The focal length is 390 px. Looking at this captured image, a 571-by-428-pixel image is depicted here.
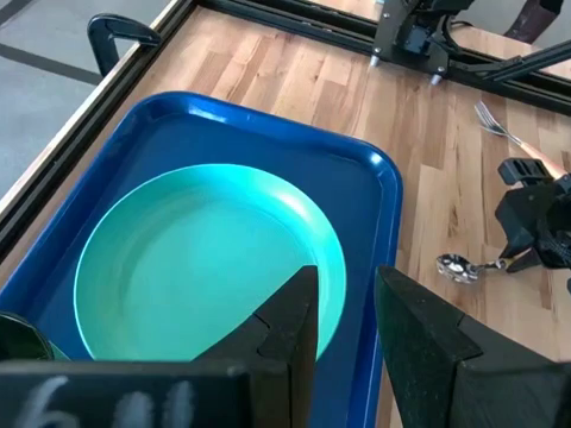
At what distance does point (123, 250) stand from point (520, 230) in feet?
1.27

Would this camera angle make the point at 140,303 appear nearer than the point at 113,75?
Yes

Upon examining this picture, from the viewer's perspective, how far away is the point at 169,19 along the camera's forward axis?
62.0cm

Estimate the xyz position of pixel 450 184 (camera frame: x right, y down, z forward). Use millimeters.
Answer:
(228, -40, 517)

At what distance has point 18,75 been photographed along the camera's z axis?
172.4 centimetres

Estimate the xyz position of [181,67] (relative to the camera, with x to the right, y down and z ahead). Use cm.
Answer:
(-15.2, -21.7, 58.3)

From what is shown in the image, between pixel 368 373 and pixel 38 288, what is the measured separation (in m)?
0.33

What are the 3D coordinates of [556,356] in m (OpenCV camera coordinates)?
(0.301, 0.158, 0.401)

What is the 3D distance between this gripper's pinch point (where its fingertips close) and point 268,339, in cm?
4.9

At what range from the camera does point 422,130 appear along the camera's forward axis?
568mm

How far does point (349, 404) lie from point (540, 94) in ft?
1.96

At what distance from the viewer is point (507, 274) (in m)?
0.45

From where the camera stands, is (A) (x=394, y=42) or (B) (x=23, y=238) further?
(A) (x=394, y=42)

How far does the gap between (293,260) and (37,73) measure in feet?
5.98

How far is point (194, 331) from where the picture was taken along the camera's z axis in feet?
1.22

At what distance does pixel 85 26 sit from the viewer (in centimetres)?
193.3

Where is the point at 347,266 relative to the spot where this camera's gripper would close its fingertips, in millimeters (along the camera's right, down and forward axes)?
(53, 40, 327)

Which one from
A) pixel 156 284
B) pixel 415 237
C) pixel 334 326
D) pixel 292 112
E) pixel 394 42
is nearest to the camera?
pixel 334 326

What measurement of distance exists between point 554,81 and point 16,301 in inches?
32.50

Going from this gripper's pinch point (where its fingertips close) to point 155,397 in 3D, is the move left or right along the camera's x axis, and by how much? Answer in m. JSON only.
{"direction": "left", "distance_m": 0.031}

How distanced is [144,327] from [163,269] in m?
0.06

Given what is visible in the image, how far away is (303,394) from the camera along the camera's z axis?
2.66 inches

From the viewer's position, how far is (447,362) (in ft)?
0.19

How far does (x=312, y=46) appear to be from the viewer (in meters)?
0.64

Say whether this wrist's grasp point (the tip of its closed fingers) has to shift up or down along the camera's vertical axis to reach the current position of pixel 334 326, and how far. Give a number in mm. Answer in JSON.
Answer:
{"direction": "down", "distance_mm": 85}

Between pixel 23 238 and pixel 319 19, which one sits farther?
pixel 319 19

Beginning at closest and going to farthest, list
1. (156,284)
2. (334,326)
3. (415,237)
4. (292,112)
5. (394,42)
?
(334,326)
(156,284)
(415,237)
(292,112)
(394,42)
